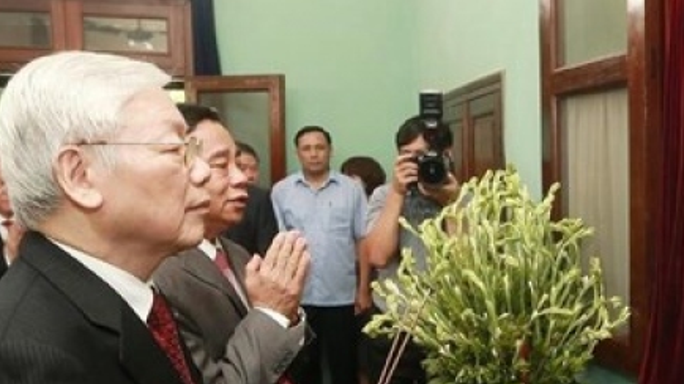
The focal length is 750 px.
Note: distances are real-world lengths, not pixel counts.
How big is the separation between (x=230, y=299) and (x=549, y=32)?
1135 millimetres

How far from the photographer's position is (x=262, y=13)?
202 inches

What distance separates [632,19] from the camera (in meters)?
1.54

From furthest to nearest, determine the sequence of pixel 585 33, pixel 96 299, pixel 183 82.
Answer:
pixel 183 82 > pixel 585 33 > pixel 96 299

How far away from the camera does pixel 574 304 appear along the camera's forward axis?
1648mm

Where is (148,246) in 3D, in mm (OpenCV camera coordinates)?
(-245, 73, 1035)

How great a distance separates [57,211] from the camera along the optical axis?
3.29 ft

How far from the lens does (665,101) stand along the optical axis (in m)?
1.42

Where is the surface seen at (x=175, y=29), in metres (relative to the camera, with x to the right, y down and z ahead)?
(-1.03, -1.03, 5.13)

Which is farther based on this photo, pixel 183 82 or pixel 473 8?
pixel 183 82

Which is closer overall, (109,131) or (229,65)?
(109,131)

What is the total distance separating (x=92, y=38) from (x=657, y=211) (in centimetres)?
435

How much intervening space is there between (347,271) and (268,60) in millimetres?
1763

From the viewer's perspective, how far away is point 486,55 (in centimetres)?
302

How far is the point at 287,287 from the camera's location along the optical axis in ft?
5.02

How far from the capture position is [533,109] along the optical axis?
2.43 metres

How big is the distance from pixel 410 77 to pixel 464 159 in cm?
187

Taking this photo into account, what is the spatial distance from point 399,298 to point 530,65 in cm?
110

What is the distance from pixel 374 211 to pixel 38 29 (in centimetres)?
295

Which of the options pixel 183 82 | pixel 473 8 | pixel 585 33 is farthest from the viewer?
pixel 183 82

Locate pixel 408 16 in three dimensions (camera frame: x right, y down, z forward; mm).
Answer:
(461, -1168, 5066)

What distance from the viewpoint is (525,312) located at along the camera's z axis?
161 centimetres
